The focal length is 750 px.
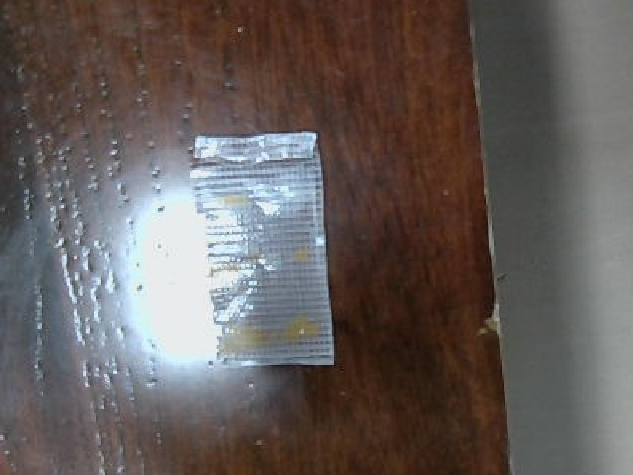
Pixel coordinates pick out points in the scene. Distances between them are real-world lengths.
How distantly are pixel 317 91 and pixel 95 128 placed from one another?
0.06 metres

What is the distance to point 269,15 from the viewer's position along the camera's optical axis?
0.598 feet

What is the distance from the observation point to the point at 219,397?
200 mm

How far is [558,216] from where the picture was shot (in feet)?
1.26

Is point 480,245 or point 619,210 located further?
point 619,210

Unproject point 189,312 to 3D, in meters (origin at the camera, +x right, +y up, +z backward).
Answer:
(-0.033, -0.019, -0.197)

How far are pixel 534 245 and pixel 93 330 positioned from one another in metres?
0.26

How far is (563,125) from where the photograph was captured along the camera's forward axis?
377 millimetres

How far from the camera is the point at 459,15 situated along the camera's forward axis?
178 millimetres

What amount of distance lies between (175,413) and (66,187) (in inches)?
2.55

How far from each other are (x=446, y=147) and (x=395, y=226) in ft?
0.08

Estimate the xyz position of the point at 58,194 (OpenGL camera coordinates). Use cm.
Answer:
(-6.5, 1.1, -19.5)

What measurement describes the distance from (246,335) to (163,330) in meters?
0.02

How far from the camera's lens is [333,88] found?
0.603 ft

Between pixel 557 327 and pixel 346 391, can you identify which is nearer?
pixel 346 391

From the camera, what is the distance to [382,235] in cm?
18.8

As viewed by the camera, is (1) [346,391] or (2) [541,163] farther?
(2) [541,163]

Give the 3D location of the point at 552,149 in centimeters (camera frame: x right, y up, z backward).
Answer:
(12.2, 4.6, -38.0)

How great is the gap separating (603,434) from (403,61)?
0.30 m

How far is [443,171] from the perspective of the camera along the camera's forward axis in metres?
0.18

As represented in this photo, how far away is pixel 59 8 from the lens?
18.7 centimetres
